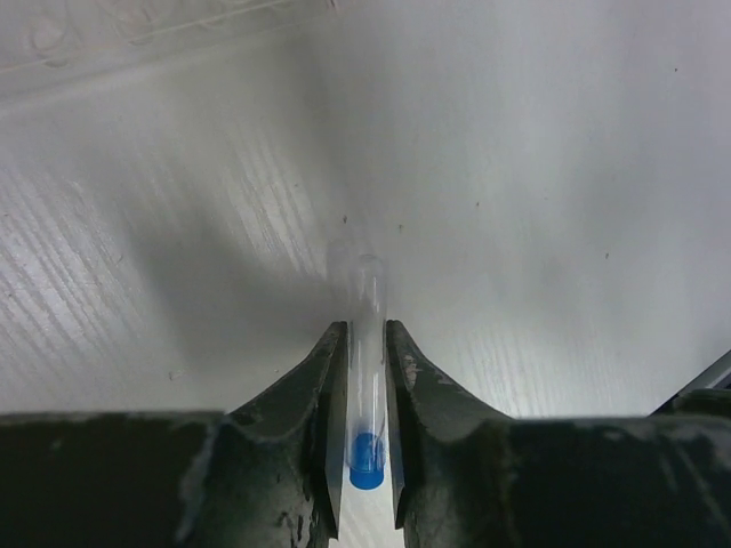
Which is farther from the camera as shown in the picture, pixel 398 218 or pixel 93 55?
pixel 398 218

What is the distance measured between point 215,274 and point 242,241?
0.49 inches

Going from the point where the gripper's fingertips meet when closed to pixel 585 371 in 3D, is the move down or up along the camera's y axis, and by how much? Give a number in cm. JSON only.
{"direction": "down", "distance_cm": 2.8}

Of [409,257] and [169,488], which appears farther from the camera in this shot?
[409,257]

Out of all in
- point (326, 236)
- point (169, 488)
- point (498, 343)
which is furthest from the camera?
point (498, 343)

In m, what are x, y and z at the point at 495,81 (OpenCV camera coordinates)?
(0.043, -0.068, 0.156)

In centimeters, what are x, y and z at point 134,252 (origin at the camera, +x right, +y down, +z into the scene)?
(-6.4, -0.5, 11.9)

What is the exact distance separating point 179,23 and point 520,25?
11.3 cm

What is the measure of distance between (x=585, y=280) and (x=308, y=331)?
12.7cm

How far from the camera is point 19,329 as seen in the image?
11.2 centimetres

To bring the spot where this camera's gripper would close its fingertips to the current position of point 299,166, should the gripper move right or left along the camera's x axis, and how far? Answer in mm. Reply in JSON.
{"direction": "left", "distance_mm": 19}

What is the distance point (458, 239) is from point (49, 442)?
0.472ft

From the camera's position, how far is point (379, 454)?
16.6cm

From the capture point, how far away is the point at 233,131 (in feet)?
0.406

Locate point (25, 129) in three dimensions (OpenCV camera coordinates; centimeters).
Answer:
(-8.2, -3.4, 10.4)

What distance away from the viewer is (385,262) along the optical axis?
0.152 m

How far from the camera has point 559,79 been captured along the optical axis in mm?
168

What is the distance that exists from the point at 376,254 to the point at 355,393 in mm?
52

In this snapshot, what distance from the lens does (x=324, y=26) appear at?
0.128 metres

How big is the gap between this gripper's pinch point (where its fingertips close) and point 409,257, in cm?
3.0

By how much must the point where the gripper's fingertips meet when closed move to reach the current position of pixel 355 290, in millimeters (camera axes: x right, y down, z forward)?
(-3, -13, 0)

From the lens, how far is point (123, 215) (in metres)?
0.116

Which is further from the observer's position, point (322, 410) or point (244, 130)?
point (244, 130)

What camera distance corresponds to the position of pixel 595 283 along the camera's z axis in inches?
7.89

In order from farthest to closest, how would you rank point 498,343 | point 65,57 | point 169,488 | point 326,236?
point 498,343 > point 326,236 > point 65,57 > point 169,488

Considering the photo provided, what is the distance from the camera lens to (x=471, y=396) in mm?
86

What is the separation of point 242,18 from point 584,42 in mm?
129
